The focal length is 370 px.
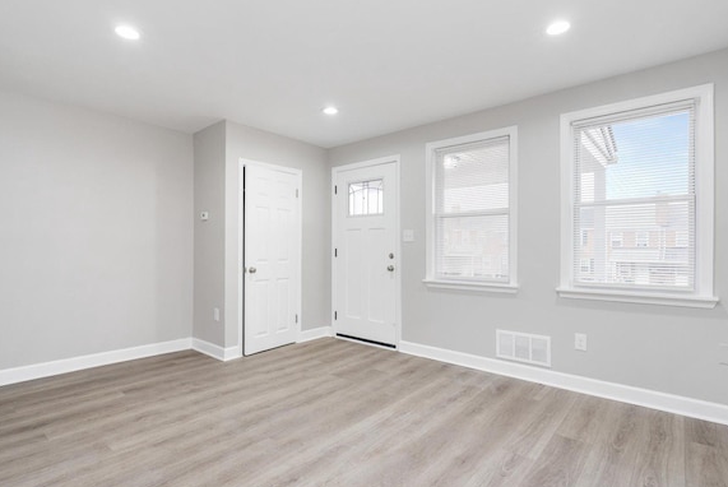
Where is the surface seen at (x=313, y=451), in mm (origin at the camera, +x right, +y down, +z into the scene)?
(-299, 1217, 2166)

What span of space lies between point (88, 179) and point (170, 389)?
2214 mm

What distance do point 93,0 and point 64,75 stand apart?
122 centimetres

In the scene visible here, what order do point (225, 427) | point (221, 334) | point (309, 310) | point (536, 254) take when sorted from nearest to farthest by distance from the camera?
point (225, 427) → point (536, 254) → point (221, 334) → point (309, 310)

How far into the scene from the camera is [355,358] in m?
4.00

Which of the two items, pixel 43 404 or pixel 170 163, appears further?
pixel 170 163

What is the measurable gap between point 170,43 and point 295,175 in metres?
2.24

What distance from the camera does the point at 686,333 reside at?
267 centimetres

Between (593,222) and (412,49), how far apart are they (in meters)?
2.01

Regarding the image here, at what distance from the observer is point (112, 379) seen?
3.32m

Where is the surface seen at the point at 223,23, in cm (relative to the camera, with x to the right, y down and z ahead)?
(-86, -134, 228)

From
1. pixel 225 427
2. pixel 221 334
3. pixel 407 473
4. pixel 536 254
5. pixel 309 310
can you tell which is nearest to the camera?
pixel 407 473

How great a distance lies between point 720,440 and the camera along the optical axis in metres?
2.31

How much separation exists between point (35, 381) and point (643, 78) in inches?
220

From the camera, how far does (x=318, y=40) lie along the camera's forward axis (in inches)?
97.3

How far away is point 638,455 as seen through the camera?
7.07 ft

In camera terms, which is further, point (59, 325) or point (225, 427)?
point (59, 325)

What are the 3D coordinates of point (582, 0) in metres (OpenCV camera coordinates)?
(1.21, -1.35, 2.09)

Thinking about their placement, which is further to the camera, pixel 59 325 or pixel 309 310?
pixel 309 310

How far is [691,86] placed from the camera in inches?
106

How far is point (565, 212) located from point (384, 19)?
2.13 metres

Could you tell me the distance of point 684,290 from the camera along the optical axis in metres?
2.69

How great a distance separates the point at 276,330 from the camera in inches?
172
